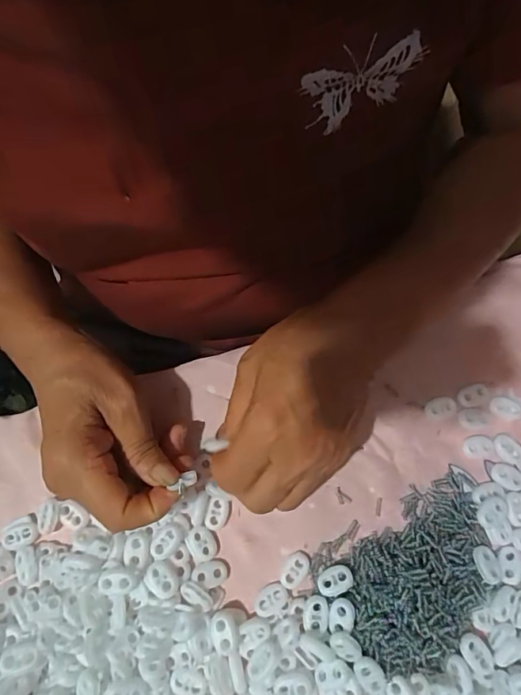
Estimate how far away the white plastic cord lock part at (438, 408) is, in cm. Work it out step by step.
Edge pixels: (424, 408), (457, 408)
Physical span: about 2.4 cm
Span in pixels = 457 - 424 = 33 px
Focal length: about 440 px
Distance = focal length * physical span / span in pixels = 440 * 2.4 / 33 = 32.0 cm
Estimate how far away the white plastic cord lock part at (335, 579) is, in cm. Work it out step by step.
Edge pixels: (317, 581), (353, 581)
Physical span: about 2.3 cm
Span in pixels = 353 - 317 = 36 px
Distance = focal length * physical span / span in pixels = 440 * 2.3 / 36 = 28.1 cm
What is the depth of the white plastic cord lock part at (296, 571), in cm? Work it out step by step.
Edge pixels: (306, 554), (283, 586)
Physical span: about 2.5 cm
Span in pixels = sqrt((306 - 283)^2 + (586 - 554)^2) = 39 px
Distance = focal length * physical span / span in pixels = 440 * 2.5 / 39 = 28.2 cm
